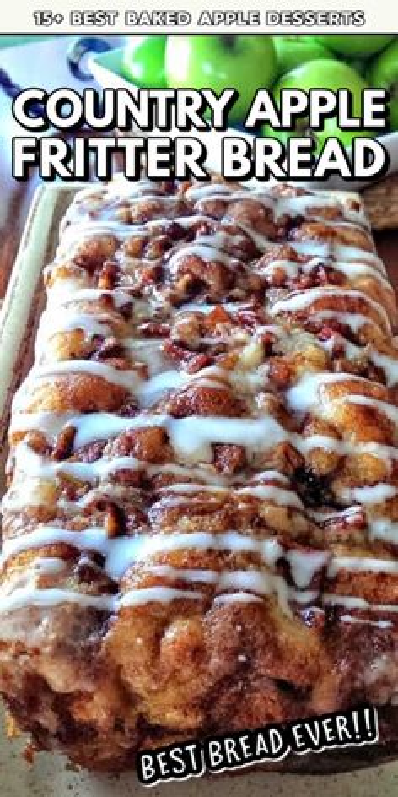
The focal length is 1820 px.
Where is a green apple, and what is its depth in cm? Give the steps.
Position in the image: (221, 65)
Edge pixels: (166, 58), (275, 71)
Size in pixels = sqrt((275 - 166)^2 + (71 - 58)^2) = 110 px
True size: about 7.3 cm
Depth = focal length * true size / size in pixels = 1820 * 7.3 / 110 = 120.8 cm
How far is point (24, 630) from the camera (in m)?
0.817
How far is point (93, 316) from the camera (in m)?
0.947
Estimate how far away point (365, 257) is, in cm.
100.9
